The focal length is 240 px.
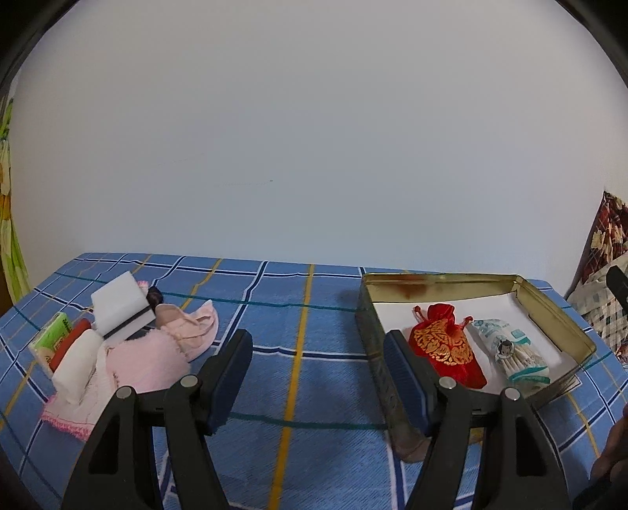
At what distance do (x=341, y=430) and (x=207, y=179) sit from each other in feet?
1.265

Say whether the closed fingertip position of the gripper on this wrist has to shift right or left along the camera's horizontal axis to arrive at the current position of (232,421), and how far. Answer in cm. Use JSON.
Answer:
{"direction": "left", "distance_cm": 6.4}

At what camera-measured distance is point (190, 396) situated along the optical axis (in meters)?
0.064

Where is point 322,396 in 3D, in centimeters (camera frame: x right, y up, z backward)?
(0.5, -10.5, -18.1)

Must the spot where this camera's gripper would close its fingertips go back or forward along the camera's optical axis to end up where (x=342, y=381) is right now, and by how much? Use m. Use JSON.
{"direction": "forward", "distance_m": 0.066}

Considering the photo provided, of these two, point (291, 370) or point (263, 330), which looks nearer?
point (291, 370)

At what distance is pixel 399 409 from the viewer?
142mm

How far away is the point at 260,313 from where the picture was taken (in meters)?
0.279

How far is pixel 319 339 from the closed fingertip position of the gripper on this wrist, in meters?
0.122

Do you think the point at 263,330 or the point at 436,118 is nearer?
the point at 263,330

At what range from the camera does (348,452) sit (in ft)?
0.442

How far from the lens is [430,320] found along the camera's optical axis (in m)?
0.237

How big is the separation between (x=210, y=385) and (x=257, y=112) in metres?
0.363

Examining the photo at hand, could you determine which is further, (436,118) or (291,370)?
(436,118)

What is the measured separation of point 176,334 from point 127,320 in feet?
0.200

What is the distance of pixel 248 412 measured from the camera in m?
0.160

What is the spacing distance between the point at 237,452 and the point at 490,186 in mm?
495

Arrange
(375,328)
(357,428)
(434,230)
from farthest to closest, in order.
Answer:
(434,230) → (375,328) → (357,428)

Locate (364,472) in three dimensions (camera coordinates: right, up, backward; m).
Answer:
(0.033, -0.138, -0.119)

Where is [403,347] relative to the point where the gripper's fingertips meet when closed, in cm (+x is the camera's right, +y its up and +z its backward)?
(3.8, 0.1, 3.5)

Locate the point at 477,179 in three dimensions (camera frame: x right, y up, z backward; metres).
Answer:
(0.274, 0.155, -0.325)

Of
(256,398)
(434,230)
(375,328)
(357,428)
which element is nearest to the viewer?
(357,428)

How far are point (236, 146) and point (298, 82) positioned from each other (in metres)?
0.137

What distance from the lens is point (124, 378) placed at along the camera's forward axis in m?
0.135

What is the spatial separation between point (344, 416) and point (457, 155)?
39.2cm

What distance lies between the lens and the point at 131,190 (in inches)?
13.83

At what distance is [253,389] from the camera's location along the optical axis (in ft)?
0.597
